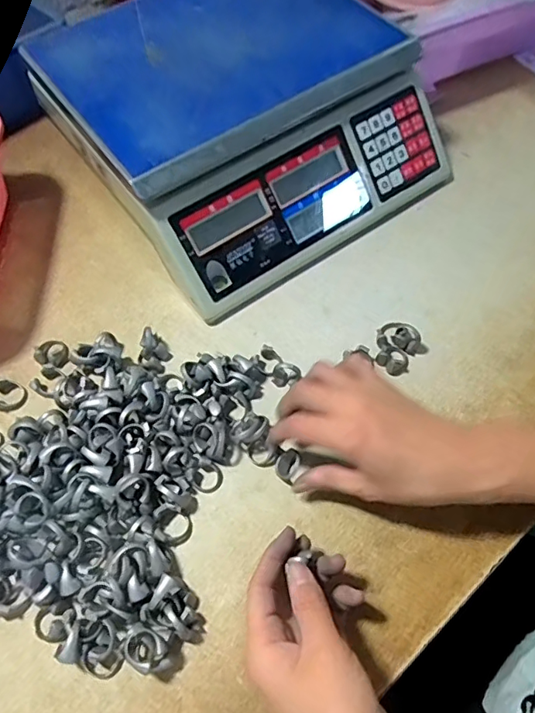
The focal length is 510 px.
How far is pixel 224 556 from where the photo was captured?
1.112 feet

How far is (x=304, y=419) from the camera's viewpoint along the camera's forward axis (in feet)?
1.06

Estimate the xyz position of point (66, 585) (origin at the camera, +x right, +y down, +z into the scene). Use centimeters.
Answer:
(-12.8, 14.6, 31.9)

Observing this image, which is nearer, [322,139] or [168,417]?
[168,417]

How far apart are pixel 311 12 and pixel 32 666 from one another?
568mm

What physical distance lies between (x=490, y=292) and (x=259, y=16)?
324 millimetres

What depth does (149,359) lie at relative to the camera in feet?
1.38

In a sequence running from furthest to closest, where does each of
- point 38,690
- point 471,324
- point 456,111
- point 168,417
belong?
1. point 456,111
2. point 471,324
3. point 168,417
4. point 38,690

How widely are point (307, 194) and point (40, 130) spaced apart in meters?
0.33

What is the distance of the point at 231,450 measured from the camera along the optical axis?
0.38 metres

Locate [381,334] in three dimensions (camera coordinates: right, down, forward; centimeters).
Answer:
(9.2, -1.7, 41.2)

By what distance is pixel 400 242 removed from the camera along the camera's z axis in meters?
0.48

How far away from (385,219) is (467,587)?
32.2cm

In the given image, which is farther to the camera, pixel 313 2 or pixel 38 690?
pixel 313 2

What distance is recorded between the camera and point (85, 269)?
0.48 metres

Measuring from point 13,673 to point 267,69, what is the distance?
1.595ft

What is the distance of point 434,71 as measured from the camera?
59.2cm

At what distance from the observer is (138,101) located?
1.407 feet

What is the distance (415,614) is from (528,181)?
0.44 meters

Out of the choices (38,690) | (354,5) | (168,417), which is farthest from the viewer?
(354,5)

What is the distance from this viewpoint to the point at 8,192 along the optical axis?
1.705 ft

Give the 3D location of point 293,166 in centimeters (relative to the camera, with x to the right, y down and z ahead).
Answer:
(2.2, -15.9, 44.1)

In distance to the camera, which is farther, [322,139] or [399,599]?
[322,139]
